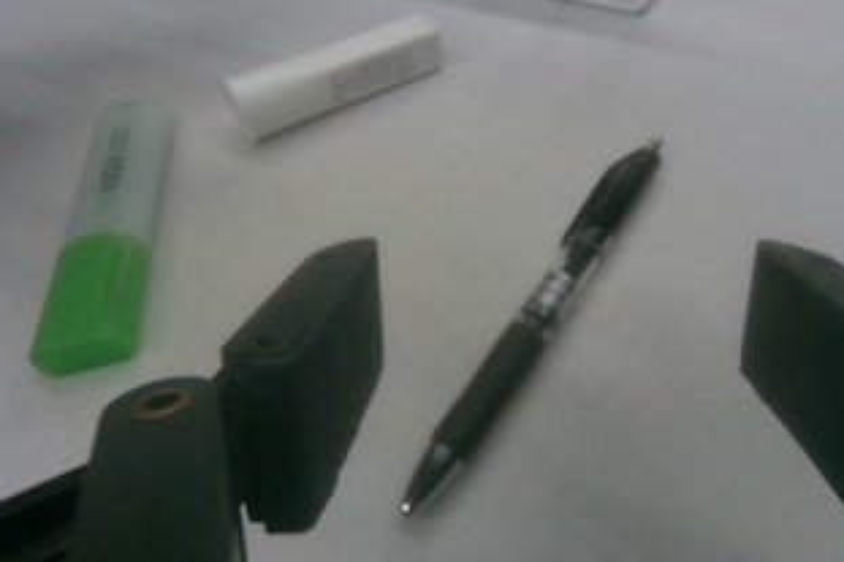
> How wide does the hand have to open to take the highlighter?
2.6 cm.
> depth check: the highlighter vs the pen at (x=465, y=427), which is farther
The highlighter.
